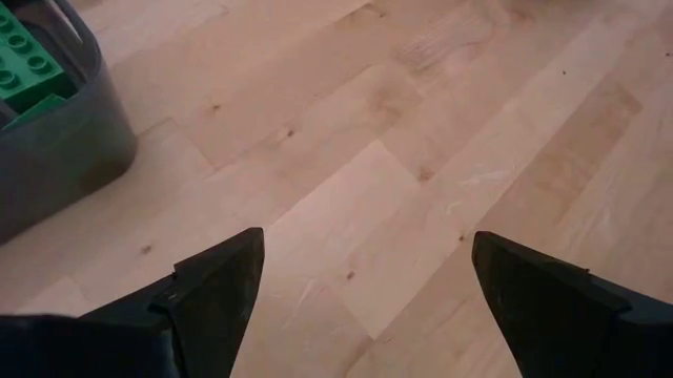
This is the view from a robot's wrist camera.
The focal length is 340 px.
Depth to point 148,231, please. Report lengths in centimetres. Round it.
Approximately 19 centimetres.

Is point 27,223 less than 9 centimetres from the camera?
No.

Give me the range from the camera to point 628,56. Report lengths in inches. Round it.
About 14 inches from the camera.

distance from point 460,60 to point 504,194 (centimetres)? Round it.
Approximately 12 centimetres.

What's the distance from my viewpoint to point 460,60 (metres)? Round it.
Point 460,60 sits about 0.29 metres away.

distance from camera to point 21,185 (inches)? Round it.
I'd say 6 inches.

